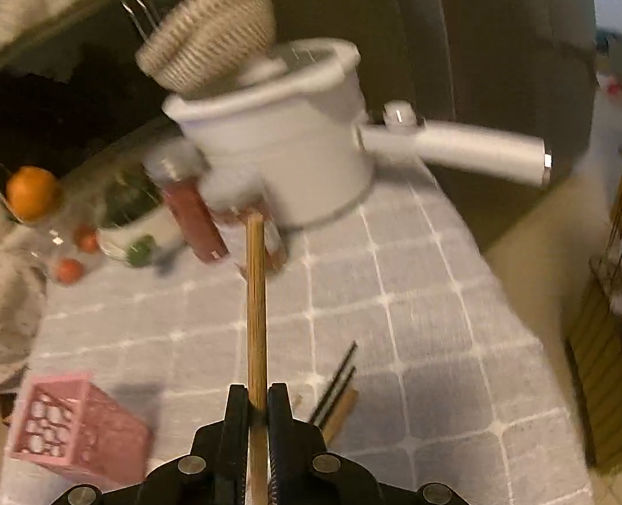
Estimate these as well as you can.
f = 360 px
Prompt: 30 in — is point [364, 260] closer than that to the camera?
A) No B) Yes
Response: B)

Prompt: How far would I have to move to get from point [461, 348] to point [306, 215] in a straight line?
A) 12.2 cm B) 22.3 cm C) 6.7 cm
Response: B)

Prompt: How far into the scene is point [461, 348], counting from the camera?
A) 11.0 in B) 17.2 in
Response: A)

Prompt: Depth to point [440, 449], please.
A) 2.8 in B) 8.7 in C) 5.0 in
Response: B)

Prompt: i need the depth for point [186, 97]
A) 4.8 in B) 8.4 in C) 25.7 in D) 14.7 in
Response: D)

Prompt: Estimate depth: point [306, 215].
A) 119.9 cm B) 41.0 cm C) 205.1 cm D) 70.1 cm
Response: B)

